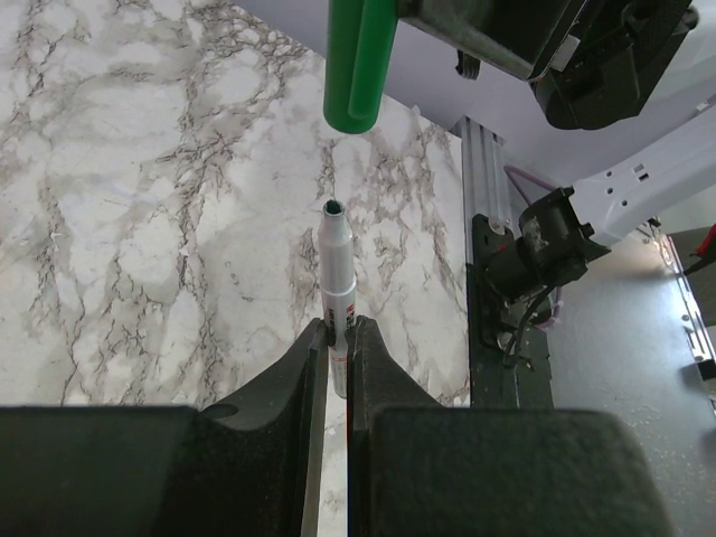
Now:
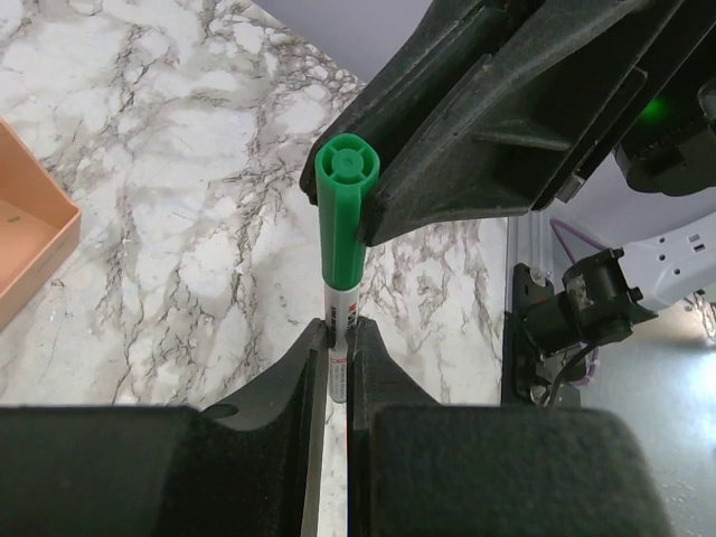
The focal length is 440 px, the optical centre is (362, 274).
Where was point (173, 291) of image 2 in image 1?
[115, 282]
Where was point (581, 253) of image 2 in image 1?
[536, 196]
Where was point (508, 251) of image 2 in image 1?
[465, 203]
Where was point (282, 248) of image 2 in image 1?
[228, 225]
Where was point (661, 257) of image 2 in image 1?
[609, 191]
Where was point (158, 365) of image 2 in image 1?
[107, 359]
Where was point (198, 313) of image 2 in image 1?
[145, 302]
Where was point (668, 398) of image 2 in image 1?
[631, 329]
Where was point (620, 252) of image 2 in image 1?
[570, 190]
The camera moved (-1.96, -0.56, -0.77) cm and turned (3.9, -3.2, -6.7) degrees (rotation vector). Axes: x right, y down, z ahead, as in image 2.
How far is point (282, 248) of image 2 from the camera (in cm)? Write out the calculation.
Match in image 1: (228, 225)
Lens distortion: small
Corrected for the turn = (228, 225) rotated by (-3.9, 3.2, 6.7) degrees = (260, 242)
Parallax in x = 260 − 282 = -22 px
Pixels from centre = 260 − 362 = -102 px
Depth = (focal length × move right − pixels from centre × move ahead) / parallax = (440 × (-1.96) − (-102) × (-0.77)) / (-22) = (-862.4 − 78.54) / (-22) = -940.94 / (-22) = 42.8 cm
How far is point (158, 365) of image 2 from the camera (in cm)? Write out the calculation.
Match in image 1: (107, 359)
Lens distortion: small
Corrected for the turn = (107, 359) rotated by (-3.9, 3.2, 6.7) degrees = (126, 359)
Parallax in x = 126 − 158 = -32 px
Pixels from centre = 126 − 362 = -236 px
Depth = (focal length × move right − pixels from centre × move ahead) / parallax = (440 × (-1.96) − (-236) × (-0.77)) / (-32) = (-862.4 − 181.72) / (-32) = -1044.12 / (-32) = 32.6 cm
